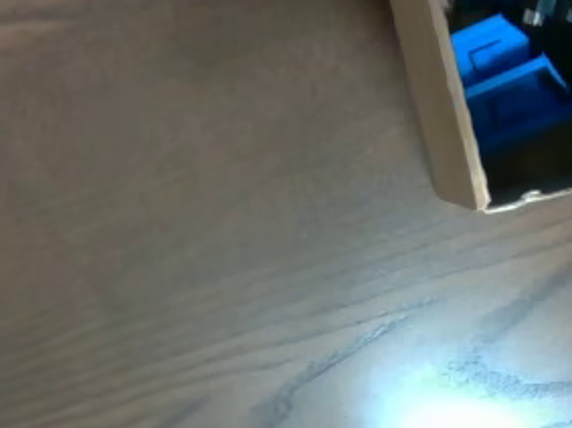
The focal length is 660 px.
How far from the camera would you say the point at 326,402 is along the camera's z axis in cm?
31.7

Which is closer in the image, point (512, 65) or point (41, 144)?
point (512, 65)

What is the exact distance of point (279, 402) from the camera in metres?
0.32

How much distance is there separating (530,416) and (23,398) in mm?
243

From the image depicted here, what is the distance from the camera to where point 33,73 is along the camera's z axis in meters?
0.32

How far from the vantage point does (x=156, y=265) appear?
32.0 centimetres

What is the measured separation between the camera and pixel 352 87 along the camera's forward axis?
1.003 ft

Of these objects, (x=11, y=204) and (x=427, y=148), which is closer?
(x=427, y=148)

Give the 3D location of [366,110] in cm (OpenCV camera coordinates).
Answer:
(3.9, -4.8, 30.6)

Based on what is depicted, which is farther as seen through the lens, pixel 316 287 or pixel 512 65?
pixel 316 287

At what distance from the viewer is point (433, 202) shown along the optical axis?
30.5cm

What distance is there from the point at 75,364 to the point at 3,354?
33mm

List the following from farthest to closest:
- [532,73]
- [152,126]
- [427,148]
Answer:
[152,126], [427,148], [532,73]

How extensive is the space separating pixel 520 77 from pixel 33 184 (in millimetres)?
223

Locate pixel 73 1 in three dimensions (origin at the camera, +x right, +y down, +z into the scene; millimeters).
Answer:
(-91, -93, 315)

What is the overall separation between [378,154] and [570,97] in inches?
3.55

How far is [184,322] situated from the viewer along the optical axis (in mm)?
320

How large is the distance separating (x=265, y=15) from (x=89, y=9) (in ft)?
0.25

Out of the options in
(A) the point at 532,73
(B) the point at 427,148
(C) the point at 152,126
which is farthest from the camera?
(C) the point at 152,126

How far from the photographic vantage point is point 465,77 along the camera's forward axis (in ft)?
0.93

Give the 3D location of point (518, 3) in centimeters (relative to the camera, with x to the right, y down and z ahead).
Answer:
(10.0, -9.1, 27.2)

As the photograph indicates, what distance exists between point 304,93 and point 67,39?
106 mm

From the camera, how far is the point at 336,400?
316 millimetres
